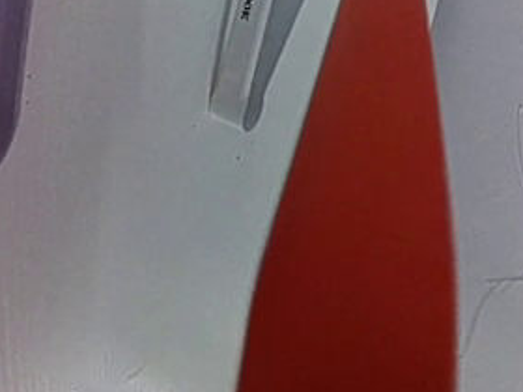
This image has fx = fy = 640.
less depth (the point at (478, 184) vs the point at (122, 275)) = the point at (122, 275)
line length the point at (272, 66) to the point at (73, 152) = 12.5 centimetres
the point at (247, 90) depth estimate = 33.8 centimetres
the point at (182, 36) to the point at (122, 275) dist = 13.3 centimetres
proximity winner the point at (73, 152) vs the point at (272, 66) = the point at (73, 152)
